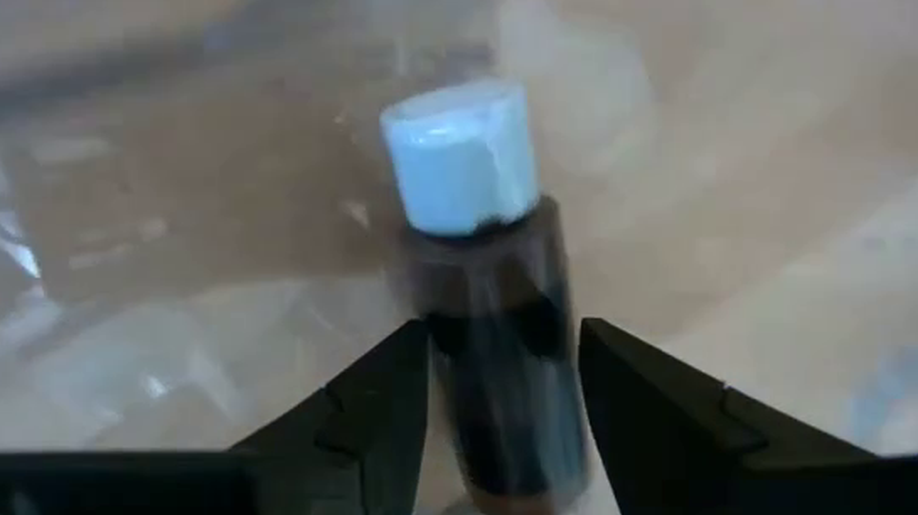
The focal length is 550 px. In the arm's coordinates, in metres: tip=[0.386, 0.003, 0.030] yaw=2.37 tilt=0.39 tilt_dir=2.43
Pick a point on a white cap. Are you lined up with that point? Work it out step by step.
White cap: at (465, 164)
Spot straight below the gripper: (501, 340)
Error right in the picture ≈ -0.011 m
Error up in the picture ≈ 0.037 m
Picture right, in the arm's axes = (cos(yaw), sin(yaw)) = (cos(2.37), sin(2.37)) = (-0.717, 0.697)
Picture up, in the arm's axes = (-sin(yaw), cos(yaw)) = (-0.697, -0.717)
Move = error right × picture right + error up × picture up = -0.011 × (-0.717, 0.697) + 0.037 × (-0.697, -0.717) = (-0.018, -0.034) m
New position = tip + move = (0.386, 0.003) + (-0.018, -0.034) = (0.368, -0.031) m
Length of the move = √((-0.018)² + (-0.034)²) = 0.038 m
Lined up (within 0.02 m)? 0.038 ≥ 0.02, so no
